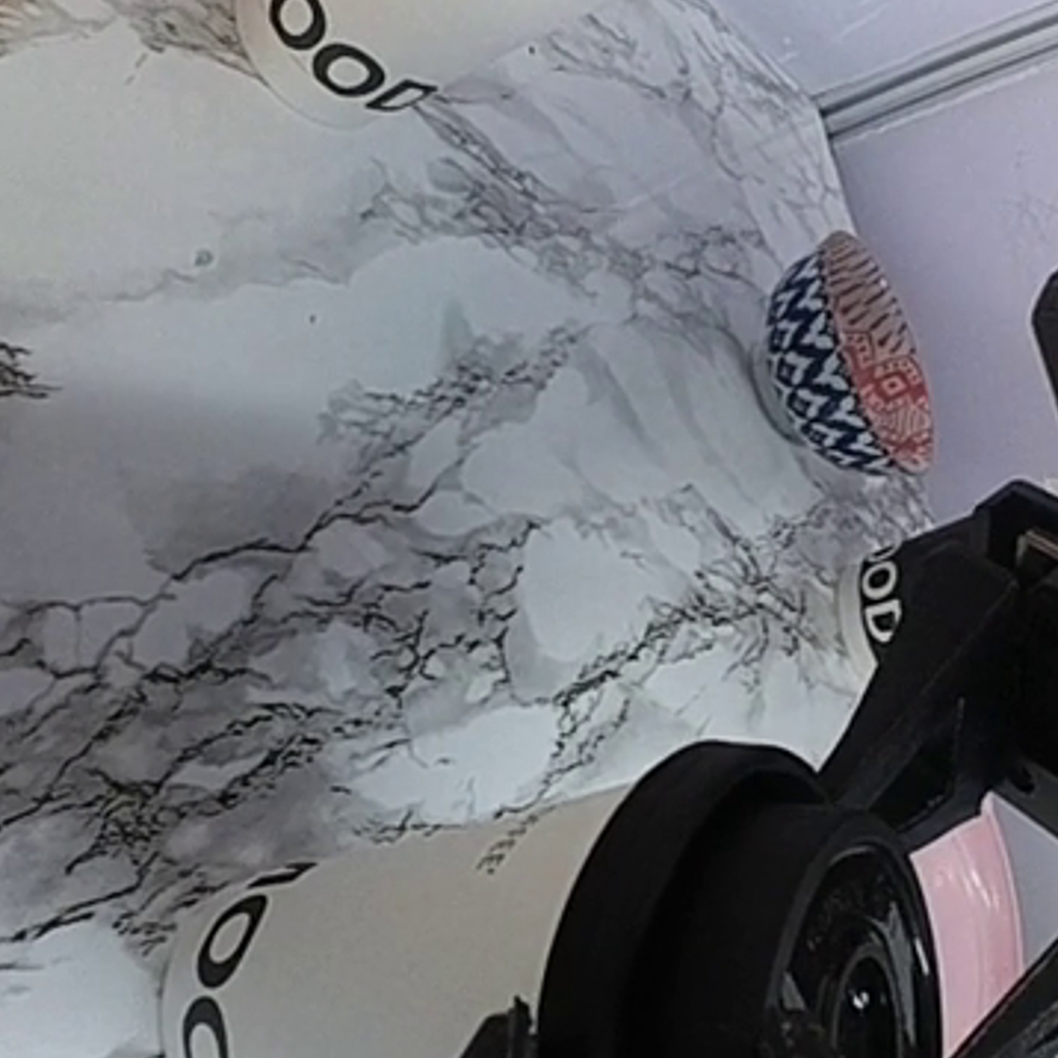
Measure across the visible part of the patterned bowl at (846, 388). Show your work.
Physical span ~ 9.4 cm
Edge pixels: (802, 260), (872, 470)
Span in the image = sqrt((872 - 802)**2 + (470 - 260)**2) = 221 px
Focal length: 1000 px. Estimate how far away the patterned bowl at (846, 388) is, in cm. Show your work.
Distance = focal length * physical span / span in the image = 1000 * 9.4 / 221 = 42.5 cm
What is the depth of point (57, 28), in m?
0.18
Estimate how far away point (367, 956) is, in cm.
12.8
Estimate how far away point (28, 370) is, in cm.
16.9
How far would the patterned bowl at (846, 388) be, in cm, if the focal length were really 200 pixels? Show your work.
Distance = focal length * physical span / span in the image = 200 * 9.4 / 221 = 8.5 cm
